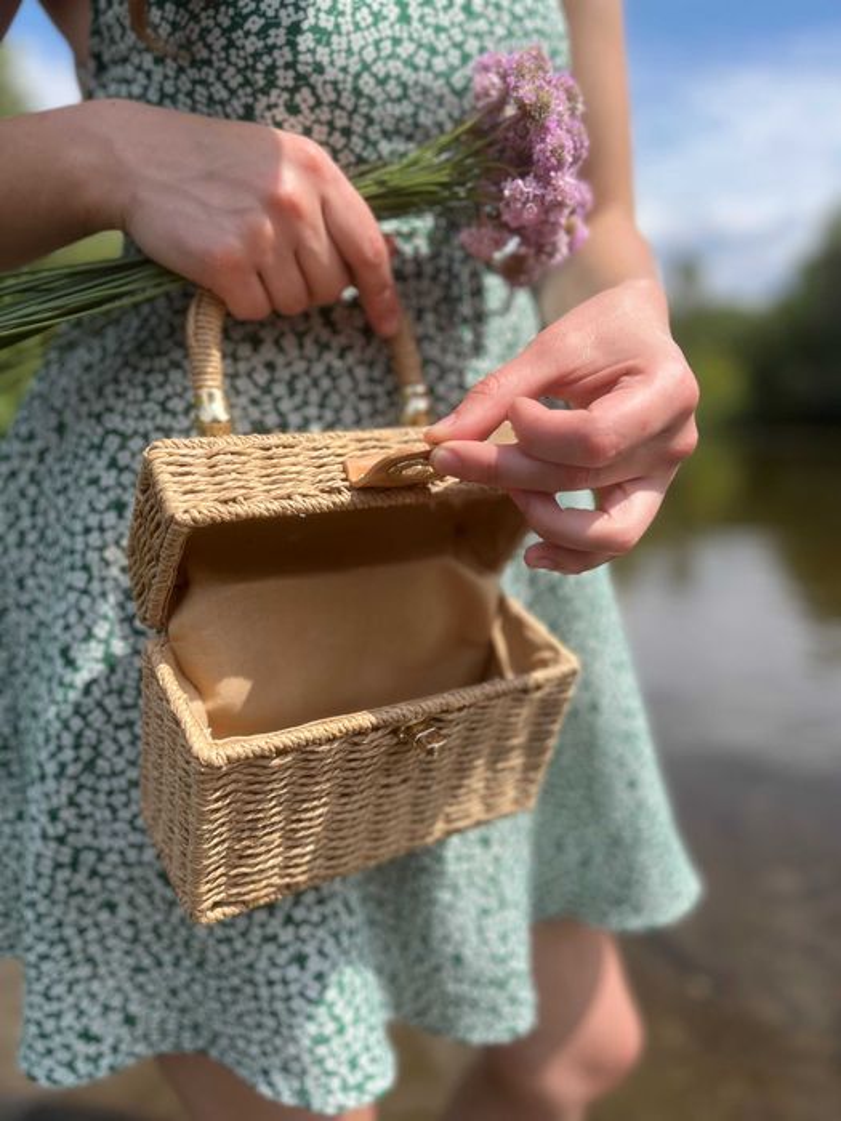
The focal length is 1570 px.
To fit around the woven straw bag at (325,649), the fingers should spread 167 mm.
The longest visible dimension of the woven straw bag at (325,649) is 251 mm.
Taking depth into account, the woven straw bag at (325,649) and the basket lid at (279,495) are 80 mm apart.
